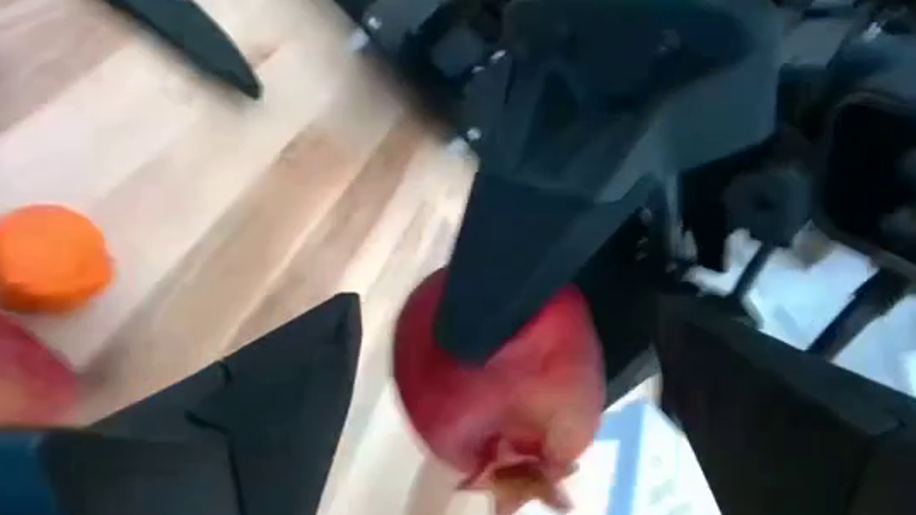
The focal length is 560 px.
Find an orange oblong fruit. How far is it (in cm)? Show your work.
Pixel: (45, 251)
Edges: (47, 205), (47, 312)
Size in pixels = 312 - 205 = 107 px
Physical size ≈ 4.1 cm
Distance from the camera = focal length × physical size / size in pixels = 560 × 4.1 / 107 = 21.5 cm
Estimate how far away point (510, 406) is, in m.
0.101
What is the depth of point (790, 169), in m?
0.137
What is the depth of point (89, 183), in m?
0.248
